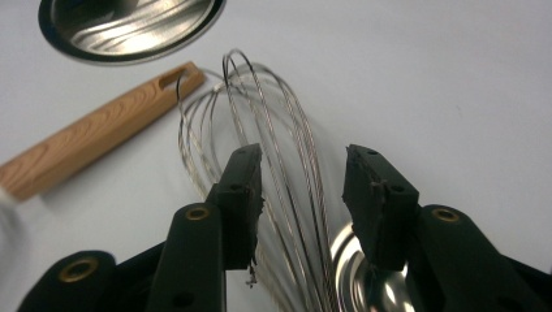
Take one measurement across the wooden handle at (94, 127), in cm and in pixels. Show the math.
True span ~ 2.2 cm
Edge pixels: (87, 114), (108, 150)
Apparent span = sqrt((108 - 87)**2 + (150 - 114)**2) = 42 px
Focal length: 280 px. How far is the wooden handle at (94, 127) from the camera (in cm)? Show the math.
Distance from the camera = focal length * true span / apparent span = 280 * 2.2 / 42 = 14.7 cm
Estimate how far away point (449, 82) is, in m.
0.19
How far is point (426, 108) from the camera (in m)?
0.18
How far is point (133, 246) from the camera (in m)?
0.15
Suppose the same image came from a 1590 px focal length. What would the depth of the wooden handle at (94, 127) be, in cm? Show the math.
Distance from the camera = focal length * true span / apparent span = 1590 * 2.2 / 42 = 83.3 cm
